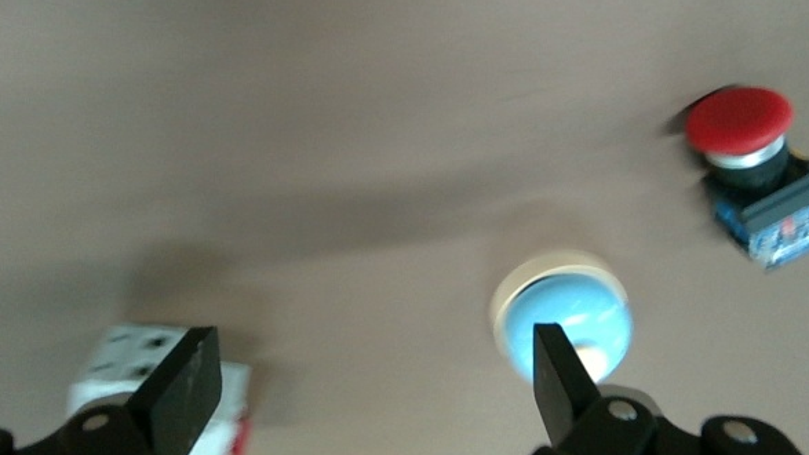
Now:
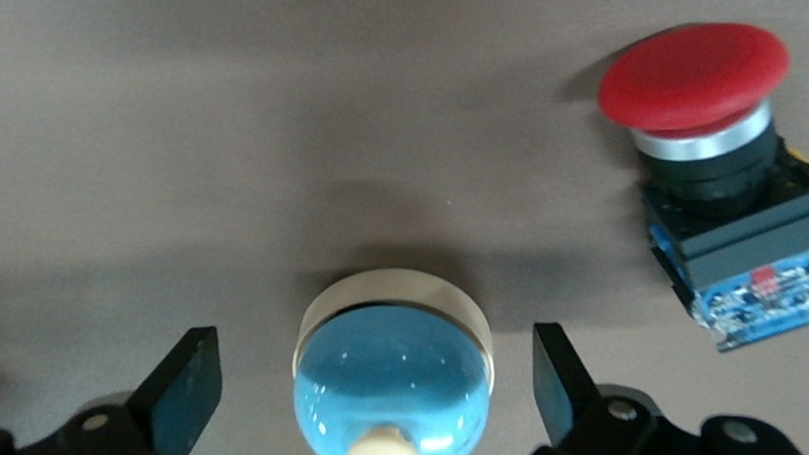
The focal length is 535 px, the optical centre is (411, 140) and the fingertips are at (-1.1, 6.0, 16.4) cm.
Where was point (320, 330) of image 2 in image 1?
[521, 295]
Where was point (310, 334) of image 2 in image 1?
[509, 300]
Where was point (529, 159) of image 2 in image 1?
[638, 173]
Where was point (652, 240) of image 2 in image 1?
[714, 211]
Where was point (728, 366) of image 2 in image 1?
[771, 281]
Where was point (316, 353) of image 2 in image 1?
[520, 309]
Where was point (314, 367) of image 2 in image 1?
[520, 317]
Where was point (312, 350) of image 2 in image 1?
[516, 308]
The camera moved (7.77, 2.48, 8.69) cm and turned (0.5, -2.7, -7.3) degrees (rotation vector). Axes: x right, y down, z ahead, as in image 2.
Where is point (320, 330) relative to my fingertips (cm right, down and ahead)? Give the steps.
In image 1: (521, 295)
Lens distortion: small
Corrected for the turn = (521, 295) rotated by (-0.5, 2.7, 7.3) degrees = (527, 316)
Shift in x = 527 - 320 = 207 px
Pixels from centre = 527 - 411 = 116 px
Depth = (focal length * move right - pixels from centre * move ahead) / shift = (535 * 7.77 - 116 * 8.69) / 207 = (4156.95 - 1008.04) / 207 = 3148.91 / 207 = 15.2 cm
Right of the camera = (x - centre x) * depth / focal length = (320 - 411) * 15.2 / 535 = -2.6 cm
Down from the camera = (y - centre y) * depth / focal length = (330 - 140) * 15.2 / 535 = 5.4 cm
From the fingertips = (right, down, depth) - fingertips = (-2.6, 5.4, 15.2) - (-1.1, 6.0, 16.4) = (-1.5, -0.6, -1.2) cm
Between the fingers? yes
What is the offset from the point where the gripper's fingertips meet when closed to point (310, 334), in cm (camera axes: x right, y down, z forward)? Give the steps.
In image 1: (509, 300)
Lens distortion: small
Corrected for the turn = (509, 300) rotated by (-0.5, 2.7, 7.3) degrees = (514, 319)
Shift in x = 514 - 310 = 204 px
Pixels from centre = 514 - 411 = 103 px
Depth = (focal length * move right - pixels from centre * move ahead) / shift = (535 * 7.77 - 103 * 8.69) / 204 = (4156.95 - 895.07) / 204 = 3261.88 / 204 = 16.0 cm
Right of the camera = (x - centre x) * depth / focal length = (310 - 411) * 16.0 / 535 = -3.0 cm
Down from the camera = (y - centre y) * depth / focal length = (334 - 140) * 16.0 / 535 = 5.8 cm
From the fingertips = (right, down, depth) - fingertips = (-3.0, 5.8, 16.0) - (-1.1, 6.0, 16.4) = (-1.9, -0.2, -0.4) cm
Between the fingers? yes
